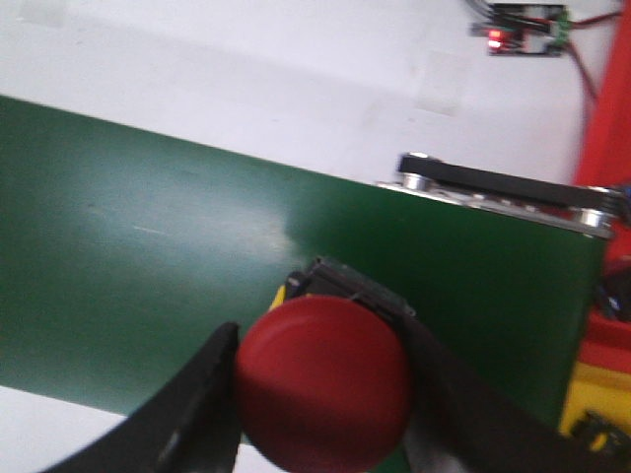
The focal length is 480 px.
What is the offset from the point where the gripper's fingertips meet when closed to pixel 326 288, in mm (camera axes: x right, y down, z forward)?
(2, -11, 43)

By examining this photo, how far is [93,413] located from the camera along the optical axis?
328 mm

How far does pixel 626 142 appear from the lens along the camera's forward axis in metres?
0.317

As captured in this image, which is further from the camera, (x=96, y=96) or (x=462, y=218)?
(x=96, y=96)

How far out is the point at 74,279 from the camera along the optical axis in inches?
10.08

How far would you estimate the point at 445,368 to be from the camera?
8.7 cm

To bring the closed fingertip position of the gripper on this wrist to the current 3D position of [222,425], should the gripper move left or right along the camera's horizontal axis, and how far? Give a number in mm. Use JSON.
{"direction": "left", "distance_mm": 19}

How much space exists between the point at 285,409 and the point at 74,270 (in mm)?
205

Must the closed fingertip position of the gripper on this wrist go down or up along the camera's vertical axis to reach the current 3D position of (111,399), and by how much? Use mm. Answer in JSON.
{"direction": "down", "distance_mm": 59}

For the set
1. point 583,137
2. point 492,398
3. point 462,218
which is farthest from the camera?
point 583,137

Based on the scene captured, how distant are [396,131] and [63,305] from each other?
0.741 ft

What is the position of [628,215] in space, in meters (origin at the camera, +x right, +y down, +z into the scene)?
(0.195, -0.006, 0.302)

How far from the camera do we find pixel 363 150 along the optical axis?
0.326 metres

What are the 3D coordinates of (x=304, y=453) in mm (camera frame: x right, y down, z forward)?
(-2, 42, 90)

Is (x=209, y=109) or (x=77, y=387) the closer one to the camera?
(x=77, y=387)

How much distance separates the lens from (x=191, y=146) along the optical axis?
25.6 centimetres

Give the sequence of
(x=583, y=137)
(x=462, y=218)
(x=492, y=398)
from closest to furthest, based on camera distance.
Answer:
(x=492, y=398), (x=462, y=218), (x=583, y=137)

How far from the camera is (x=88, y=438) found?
1.077 ft

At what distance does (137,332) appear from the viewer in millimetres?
255

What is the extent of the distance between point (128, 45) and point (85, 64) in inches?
1.26

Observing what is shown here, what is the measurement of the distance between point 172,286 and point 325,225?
0.284 ft

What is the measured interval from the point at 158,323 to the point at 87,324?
0.037 m

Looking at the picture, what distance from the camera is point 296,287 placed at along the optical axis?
0.160 metres

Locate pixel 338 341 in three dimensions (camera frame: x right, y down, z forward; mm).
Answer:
(5, 22, 92)

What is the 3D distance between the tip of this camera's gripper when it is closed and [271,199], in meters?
0.148

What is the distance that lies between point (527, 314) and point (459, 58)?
175 mm

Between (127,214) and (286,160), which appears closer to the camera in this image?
(127,214)
